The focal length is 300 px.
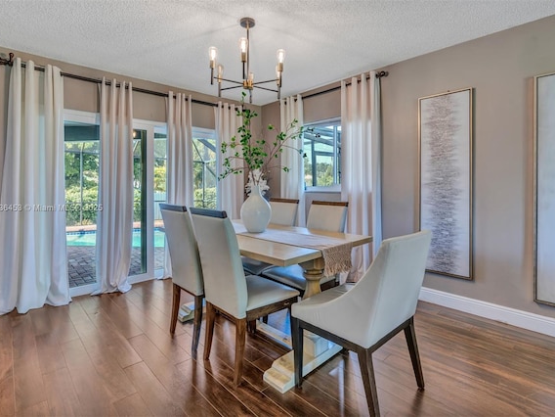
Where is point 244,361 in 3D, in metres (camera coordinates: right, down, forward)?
(-0.22, 1.06, 2.11)

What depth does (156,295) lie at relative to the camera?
346 cm

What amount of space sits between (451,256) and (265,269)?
184cm

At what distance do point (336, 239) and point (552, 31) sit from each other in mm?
2379

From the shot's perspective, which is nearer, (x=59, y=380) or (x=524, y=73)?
(x=59, y=380)

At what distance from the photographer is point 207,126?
4.41 metres

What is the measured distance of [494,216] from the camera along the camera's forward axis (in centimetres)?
265

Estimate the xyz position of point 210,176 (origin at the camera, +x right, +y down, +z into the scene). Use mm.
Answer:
(-971, -463, 4488)

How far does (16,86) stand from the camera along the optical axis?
9.79 feet

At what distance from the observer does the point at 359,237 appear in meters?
2.32

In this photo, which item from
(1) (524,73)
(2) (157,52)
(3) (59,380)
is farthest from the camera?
(2) (157,52)

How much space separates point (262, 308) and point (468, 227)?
84.1 inches

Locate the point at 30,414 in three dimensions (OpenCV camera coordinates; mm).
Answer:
(-1286, 1076, 1646)

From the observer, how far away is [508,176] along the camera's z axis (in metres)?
2.56

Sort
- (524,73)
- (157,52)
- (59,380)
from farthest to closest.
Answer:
(157,52) → (524,73) → (59,380)

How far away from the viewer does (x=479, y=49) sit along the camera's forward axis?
2.70 meters

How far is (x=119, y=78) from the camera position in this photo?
366cm

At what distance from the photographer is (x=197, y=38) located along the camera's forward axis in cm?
277

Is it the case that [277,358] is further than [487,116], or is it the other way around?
[487,116]

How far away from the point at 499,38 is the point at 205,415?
3590 mm

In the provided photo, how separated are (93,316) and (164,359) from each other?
3.90 ft

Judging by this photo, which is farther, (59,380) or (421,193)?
(421,193)

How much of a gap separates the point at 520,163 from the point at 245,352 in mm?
2716
